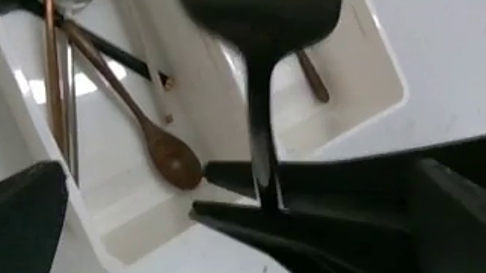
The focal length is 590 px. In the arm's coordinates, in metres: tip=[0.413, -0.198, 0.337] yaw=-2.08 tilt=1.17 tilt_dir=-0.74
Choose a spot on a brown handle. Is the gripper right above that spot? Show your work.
Brown handle: pixel (316, 83)
Going straight down, the gripper lands at: (34, 217)
Offset right in the picture: about 0.240 m
Offset up in the picture: about 0.127 m
Picture right, in the arm's axes = (cos(yaw), sin(yaw)) = (cos(-2.08), sin(-2.08)) = (-0.487, -0.873)
Picture up, in the arm's axes = (-sin(yaw), cos(yaw)) = (0.873, -0.487)
Move = offset right * picture right + offset up * picture up = 0.240 * (-0.487, -0.873) + 0.127 * (0.873, -0.487) = (-0.006, -0.271) m
Target = tip + move = (0.413, -0.198) + (-0.006, -0.271) = (0.407, -0.469) m
Distance to move = sqrt((-0.006)^2 + (-0.271)^2) = 0.271 m
Lined up (within 0.02 m)? 0.271 >= 0.02, so no
